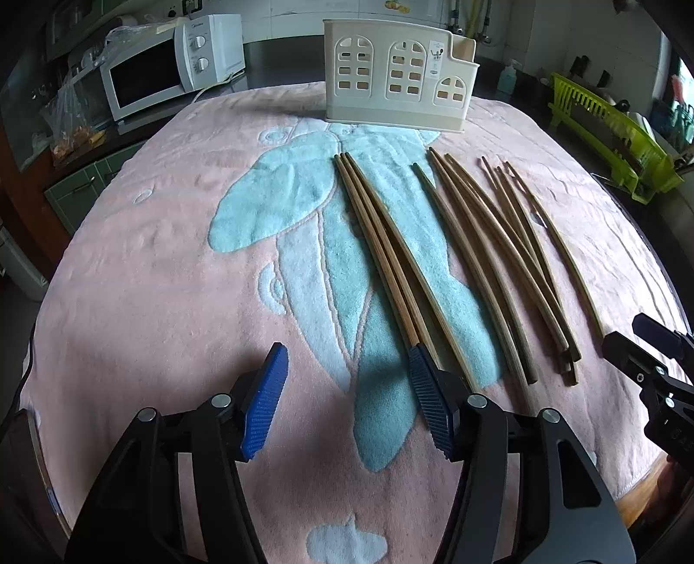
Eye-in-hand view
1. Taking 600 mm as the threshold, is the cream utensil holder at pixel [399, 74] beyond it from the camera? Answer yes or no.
No
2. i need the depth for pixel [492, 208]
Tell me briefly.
The camera sees pixel [492, 208] at a depth of 203 mm.
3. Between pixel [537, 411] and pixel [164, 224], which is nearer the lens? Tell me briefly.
In the comparison between pixel [164, 224] and pixel [537, 411], the closer to the camera is pixel [537, 411].
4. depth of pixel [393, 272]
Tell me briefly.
In camera coordinates, pixel [393, 272] has a depth of 161 mm.
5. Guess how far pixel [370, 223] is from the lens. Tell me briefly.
The range from the camera to pixel [370, 223] is 184 mm.
